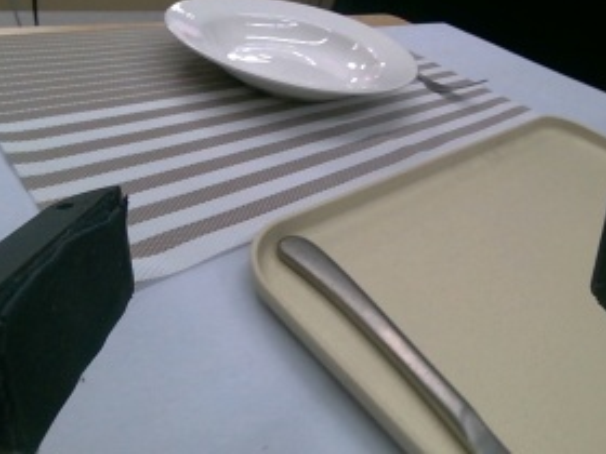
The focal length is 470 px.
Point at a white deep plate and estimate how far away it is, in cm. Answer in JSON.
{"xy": [304, 52], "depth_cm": 45.0}
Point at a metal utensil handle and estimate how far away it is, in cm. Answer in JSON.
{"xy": [304, 256], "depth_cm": 21.8}
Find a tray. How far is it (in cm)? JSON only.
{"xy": [462, 238], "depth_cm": 26.7}
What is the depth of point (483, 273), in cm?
24.6
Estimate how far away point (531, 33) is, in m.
1.128
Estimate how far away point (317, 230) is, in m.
0.243
